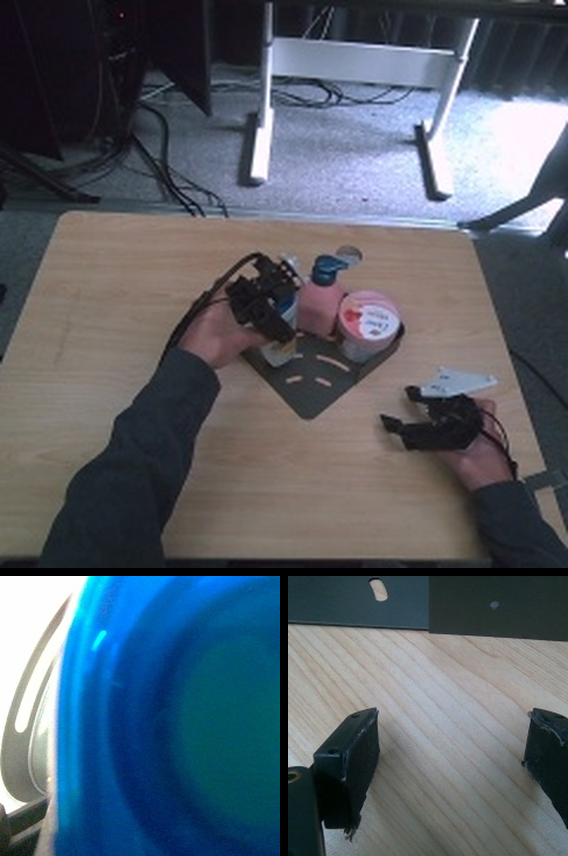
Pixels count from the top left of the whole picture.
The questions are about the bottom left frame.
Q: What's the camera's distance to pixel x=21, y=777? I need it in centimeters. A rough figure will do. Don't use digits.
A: nineteen centimetres
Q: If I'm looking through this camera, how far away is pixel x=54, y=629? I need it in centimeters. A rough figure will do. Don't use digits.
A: twenty centimetres
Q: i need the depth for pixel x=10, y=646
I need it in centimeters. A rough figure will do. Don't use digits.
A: twenty-three centimetres
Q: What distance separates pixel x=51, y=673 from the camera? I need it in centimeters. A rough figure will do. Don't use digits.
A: twenty-one centimetres
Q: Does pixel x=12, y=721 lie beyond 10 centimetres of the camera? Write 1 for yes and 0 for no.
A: 1
